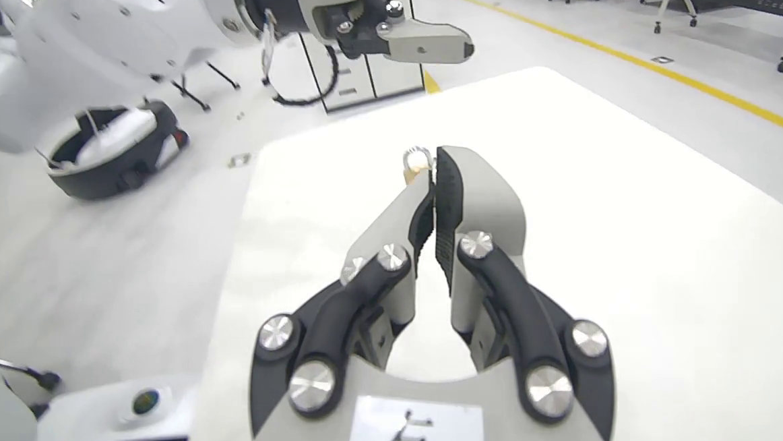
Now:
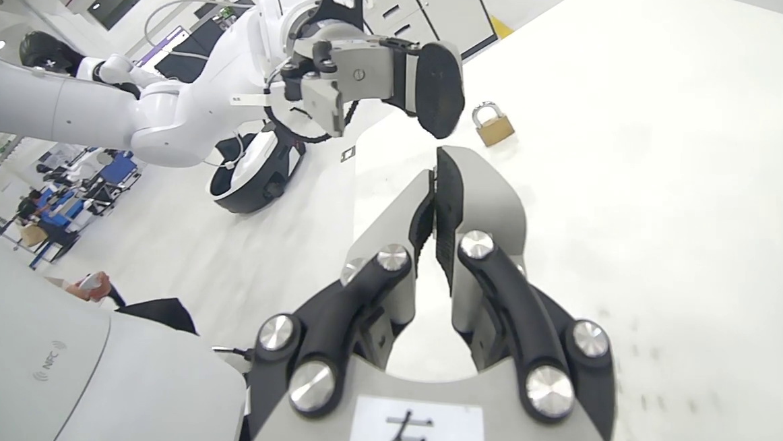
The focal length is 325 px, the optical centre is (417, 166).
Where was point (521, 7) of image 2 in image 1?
[446, 72]
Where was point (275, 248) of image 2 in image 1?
[114, 251]
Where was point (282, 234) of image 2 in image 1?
[129, 236]
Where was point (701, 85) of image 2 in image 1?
[609, 180]
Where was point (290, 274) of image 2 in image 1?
[125, 286]
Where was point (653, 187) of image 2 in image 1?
[565, 267]
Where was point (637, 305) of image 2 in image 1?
hidden
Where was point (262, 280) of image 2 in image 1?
[86, 288]
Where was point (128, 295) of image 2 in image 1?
out of view
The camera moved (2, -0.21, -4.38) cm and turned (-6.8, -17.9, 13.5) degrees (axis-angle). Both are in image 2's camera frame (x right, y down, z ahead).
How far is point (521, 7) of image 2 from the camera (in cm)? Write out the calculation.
In image 1: (446, 72)
Lens distortion: small
With the camera's turn undone = (446, 72) rotated by (6.8, 17.9, -13.5) degrees = (526, 2)
Parallax in x = 526 − 521 = 5 px, too small to triangulate
Estimated depth ≈ 238.3 cm
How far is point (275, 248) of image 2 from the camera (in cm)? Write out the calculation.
In image 1: (114, 251)
Lens distortion: too large to triangulate
Estimated depth ≈ 189.6 cm
